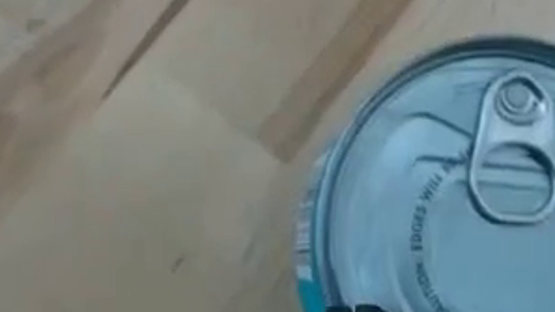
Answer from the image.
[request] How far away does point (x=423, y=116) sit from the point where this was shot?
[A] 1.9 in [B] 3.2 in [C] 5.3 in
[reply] C
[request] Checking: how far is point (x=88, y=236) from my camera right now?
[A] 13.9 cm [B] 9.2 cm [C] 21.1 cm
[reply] A
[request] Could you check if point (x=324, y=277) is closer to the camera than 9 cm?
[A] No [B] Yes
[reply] A
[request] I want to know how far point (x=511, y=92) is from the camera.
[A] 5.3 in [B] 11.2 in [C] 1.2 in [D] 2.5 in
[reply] A
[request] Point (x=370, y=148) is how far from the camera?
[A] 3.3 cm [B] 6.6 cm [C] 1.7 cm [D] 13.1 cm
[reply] D
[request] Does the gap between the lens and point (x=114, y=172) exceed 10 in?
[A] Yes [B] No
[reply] B
